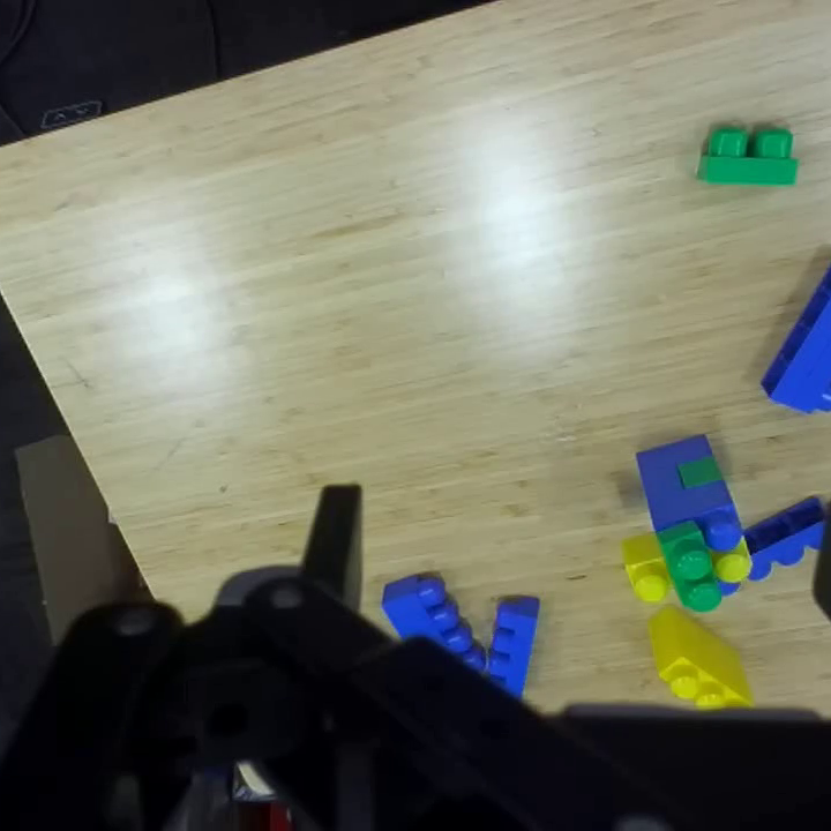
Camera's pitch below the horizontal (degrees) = 62
